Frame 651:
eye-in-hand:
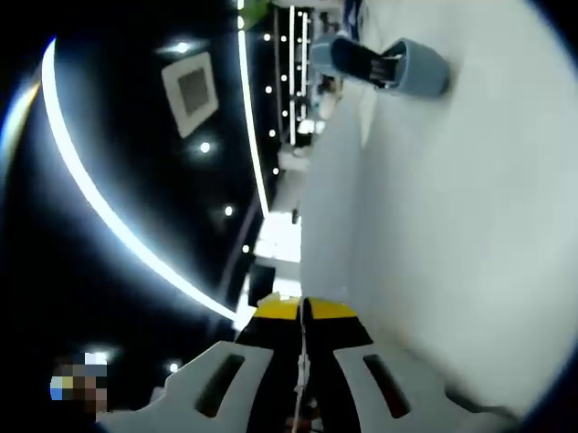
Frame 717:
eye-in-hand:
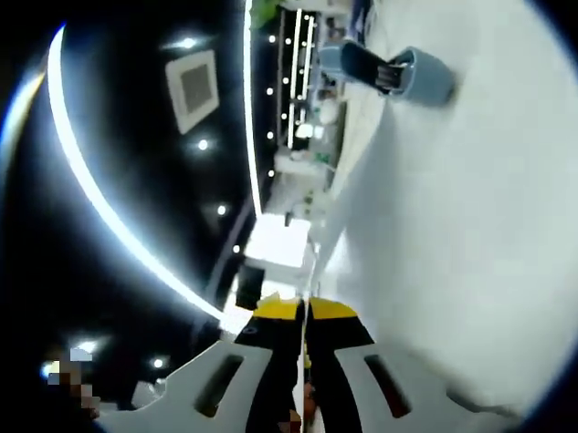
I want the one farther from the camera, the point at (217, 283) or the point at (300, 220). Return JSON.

{"value": "point at (300, 220)"}

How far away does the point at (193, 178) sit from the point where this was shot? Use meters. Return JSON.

{"value_m": 2.97}

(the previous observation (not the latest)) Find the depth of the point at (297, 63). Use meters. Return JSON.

{"value_m": 4.43}

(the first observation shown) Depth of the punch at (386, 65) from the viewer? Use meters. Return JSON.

{"value_m": 0.07}

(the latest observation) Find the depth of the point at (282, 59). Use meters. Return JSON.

{"value_m": 4.39}

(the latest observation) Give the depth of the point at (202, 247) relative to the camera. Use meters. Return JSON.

{"value_m": 3.62}

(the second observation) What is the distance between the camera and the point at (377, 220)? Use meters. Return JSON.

{"value_m": 0.16}

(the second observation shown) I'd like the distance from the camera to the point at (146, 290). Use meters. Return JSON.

{"value_m": 2.15}

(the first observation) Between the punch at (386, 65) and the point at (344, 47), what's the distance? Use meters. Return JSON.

{"value_m": 0.03}

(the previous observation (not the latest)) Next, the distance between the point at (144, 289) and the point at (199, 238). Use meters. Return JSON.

{"value_m": 1.48}

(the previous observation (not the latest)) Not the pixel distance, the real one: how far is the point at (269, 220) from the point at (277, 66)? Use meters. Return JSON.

{"value_m": 4.71}

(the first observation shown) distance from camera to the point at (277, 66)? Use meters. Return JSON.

{"value_m": 4.49}

